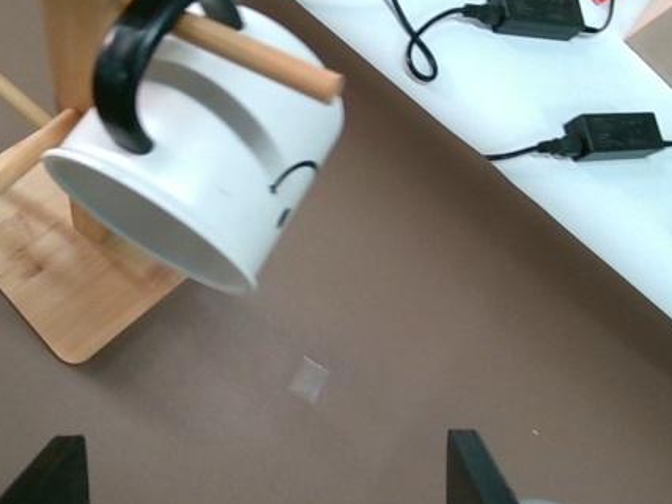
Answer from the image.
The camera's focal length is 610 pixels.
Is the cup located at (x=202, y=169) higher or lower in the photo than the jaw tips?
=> higher
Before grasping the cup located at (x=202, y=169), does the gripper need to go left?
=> yes
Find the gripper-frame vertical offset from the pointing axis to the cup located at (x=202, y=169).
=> 2.9 inches up
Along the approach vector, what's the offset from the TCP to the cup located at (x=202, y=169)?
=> 1.9 inches
